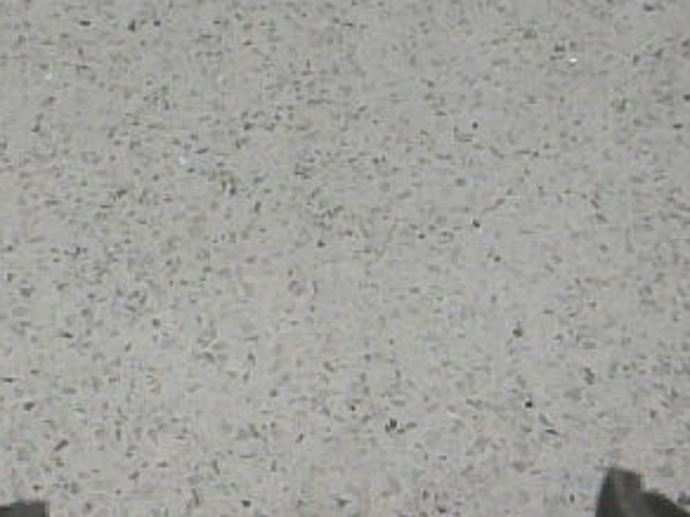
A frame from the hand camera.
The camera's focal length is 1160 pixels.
please estimate depth for the point at <31, 478>
Answer in cm. Answer in JSON. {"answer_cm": 26.3}
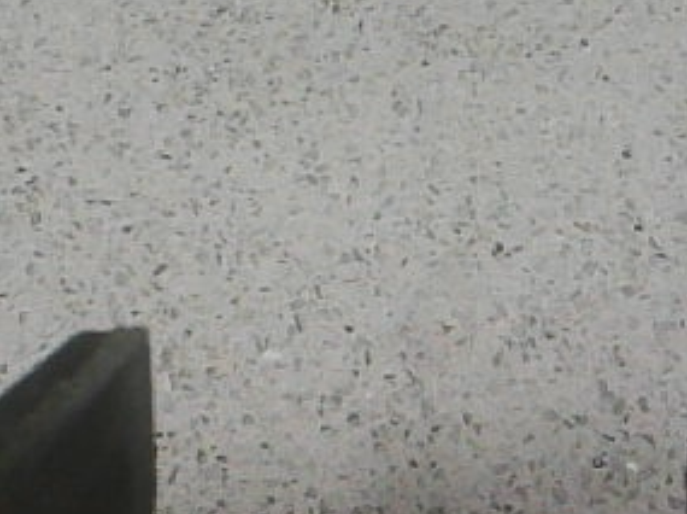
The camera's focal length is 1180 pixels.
please estimate depth for the point at <517, 466>
Answer in cm. Answer in JSON. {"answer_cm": 25.4}
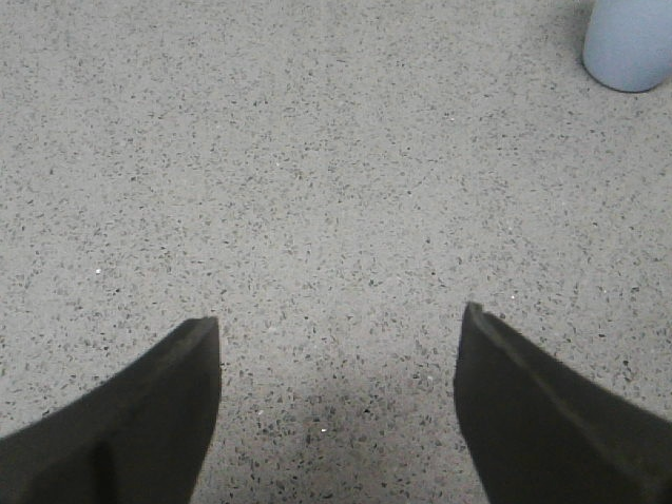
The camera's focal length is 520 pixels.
please estimate depth for the point at <54, 192>
Answer in cm. Answer in JSON. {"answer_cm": 29.8}
